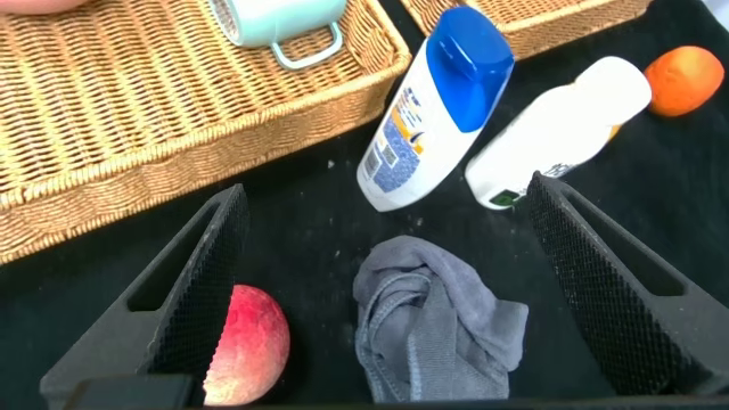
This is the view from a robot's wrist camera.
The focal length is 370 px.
<question>Tell me the distance between the peach at (246, 349) and the cloth at (439, 325). (in cm) Number only.</question>
<answer>11.2</answer>
<question>How far is the peach at (246, 349) from me, looking through this camera in cm? Number only.</question>
<answer>18.8</answer>
<question>Find the depth of point (643, 210). (in cm) Number only.</question>
<answer>39.2</answer>
<question>From the camera's viewpoint, is the cloth at (439, 325) closer in than point (186, 120)?</question>
<answer>Yes</answer>
<question>Between point (492, 344) and point (612, 46), which is nearer the lens?</question>
<answer>point (492, 344)</answer>
